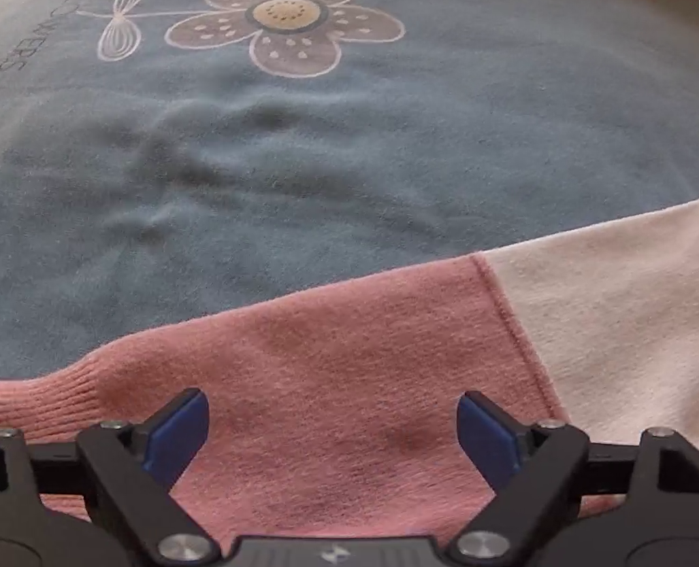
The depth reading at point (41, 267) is 211 mm.
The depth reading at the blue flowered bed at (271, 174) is 249 mm.
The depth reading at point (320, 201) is 240 mm.
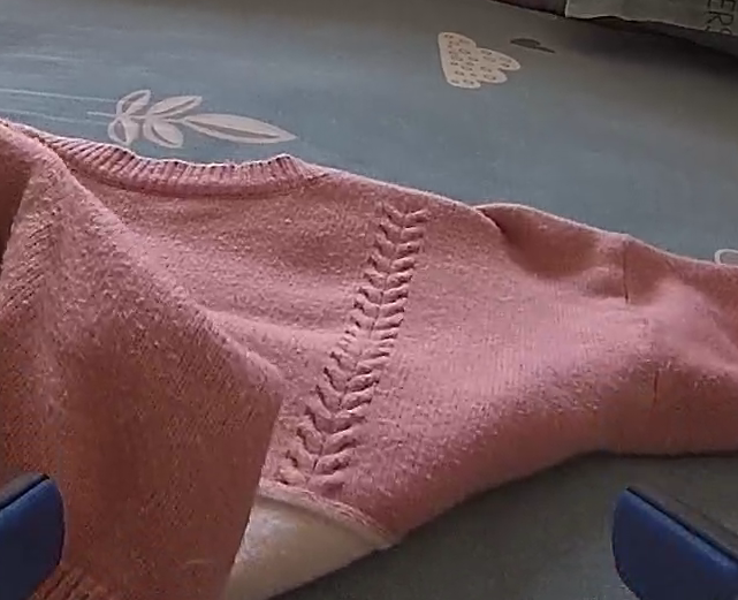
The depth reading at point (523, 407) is 298 mm.
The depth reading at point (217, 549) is 189 mm.
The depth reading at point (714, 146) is 626 mm.
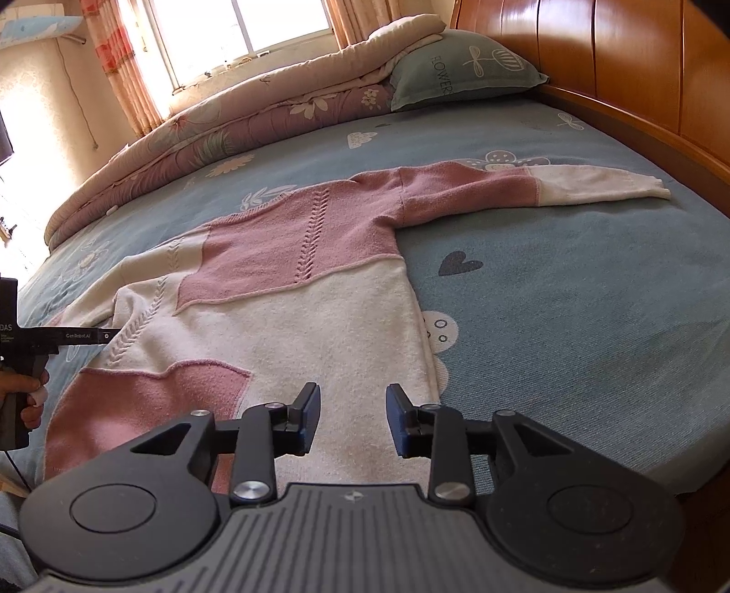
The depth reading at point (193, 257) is 457 mm.
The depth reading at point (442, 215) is 359 mm.
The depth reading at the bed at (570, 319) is 223 mm.
